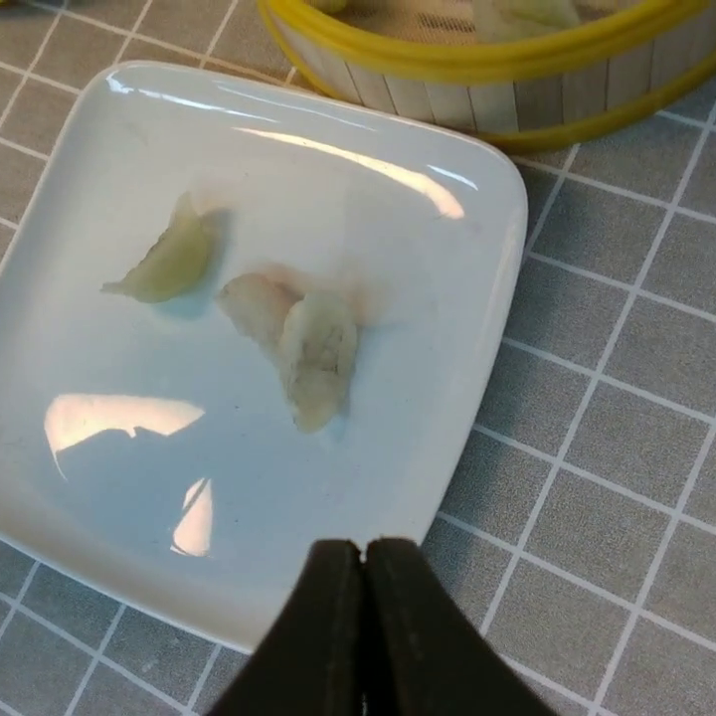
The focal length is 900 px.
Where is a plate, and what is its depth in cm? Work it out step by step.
Position in the image: (5, 398)
Edge pixels: (119, 600), (344, 105)
Size in the image = √((344 − 119)² + (600 − 105)²) = 544 px
Physical size ≈ 23.7 cm
Distance from the camera = focal length × physical size ÷ size in the image = 900 × 23.7 ÷ 544 = 39.2 cm
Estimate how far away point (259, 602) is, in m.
0.370
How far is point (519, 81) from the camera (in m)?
0.350
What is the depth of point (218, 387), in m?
0.403
